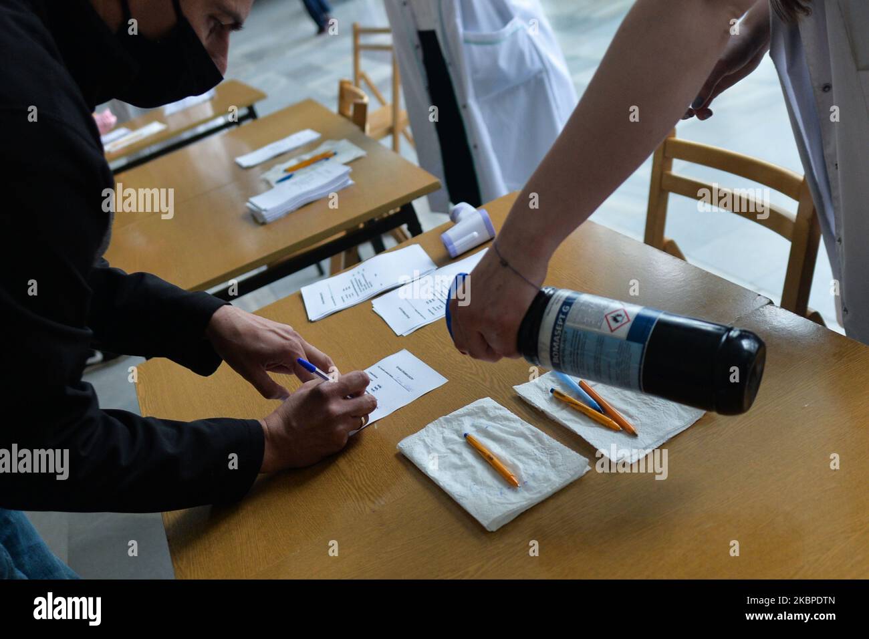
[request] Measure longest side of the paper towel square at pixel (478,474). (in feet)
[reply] 0.9 feet.
